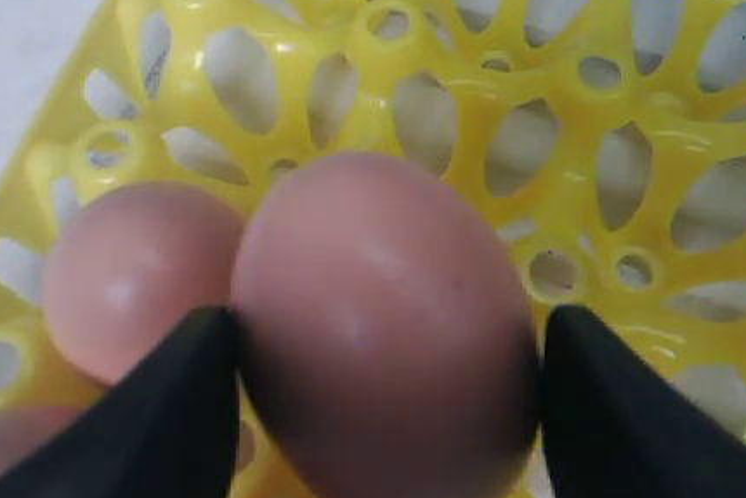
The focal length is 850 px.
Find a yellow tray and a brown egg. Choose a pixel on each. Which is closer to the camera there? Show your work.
Yellow tray: at (696, 150), depth ≈ 19.7 cm
Brown egg: at (379, 297), depth ≈ 10.8 cm
Comparison: 10.8 < 19.7
Answer: brown egg
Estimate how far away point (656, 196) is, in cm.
20.2
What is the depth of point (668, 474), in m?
0.077
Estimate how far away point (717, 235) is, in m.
0.212
